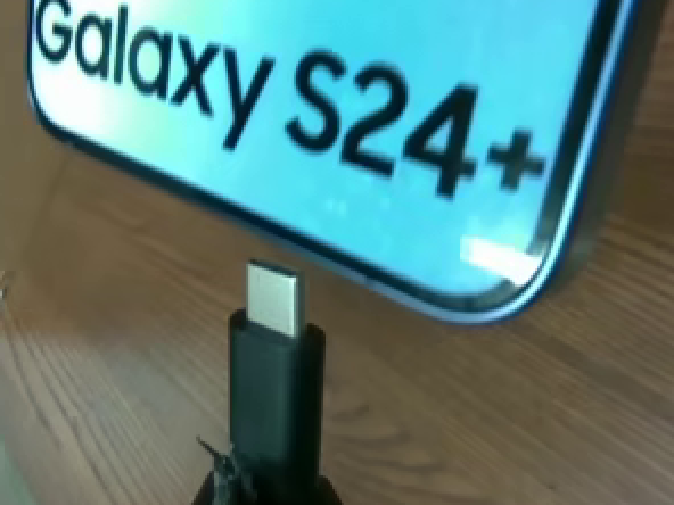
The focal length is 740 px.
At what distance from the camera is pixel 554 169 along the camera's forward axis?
0.054 m

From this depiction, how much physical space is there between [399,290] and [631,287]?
0.351m

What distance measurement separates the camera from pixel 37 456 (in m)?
0.675

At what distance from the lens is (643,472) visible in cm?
35.6

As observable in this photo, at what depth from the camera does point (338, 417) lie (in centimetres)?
47.3

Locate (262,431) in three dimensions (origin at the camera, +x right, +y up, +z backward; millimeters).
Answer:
(-9, -21, -88)

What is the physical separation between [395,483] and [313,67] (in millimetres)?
401

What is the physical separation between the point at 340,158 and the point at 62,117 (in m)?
0.043

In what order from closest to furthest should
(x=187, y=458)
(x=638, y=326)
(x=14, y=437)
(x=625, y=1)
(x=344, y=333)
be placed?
(x=625, y=1) → (x=638, y=326) → (x=344, y=333) → (x=187, y=458) → (x=14, y=437)

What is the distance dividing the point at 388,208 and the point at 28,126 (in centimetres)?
77.8

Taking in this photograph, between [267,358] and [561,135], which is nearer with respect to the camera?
[561,135]

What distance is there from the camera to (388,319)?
470mm

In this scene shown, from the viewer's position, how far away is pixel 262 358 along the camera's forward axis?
88 mm

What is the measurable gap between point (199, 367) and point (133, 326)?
10.1 cm

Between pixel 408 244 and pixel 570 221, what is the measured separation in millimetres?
13

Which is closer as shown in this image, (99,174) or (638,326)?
(638,326)

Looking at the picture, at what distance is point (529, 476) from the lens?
38.8 centimetres

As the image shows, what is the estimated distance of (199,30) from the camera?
2.87 inches

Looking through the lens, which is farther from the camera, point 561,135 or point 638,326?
point 638,326

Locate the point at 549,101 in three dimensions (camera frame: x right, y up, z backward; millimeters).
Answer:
(15, 11, -54)

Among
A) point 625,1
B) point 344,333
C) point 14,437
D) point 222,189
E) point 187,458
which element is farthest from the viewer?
point 14,437

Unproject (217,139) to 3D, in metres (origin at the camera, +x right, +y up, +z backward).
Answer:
(-0.012, 0.011, -0.073)

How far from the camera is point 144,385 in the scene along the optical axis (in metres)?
0.604
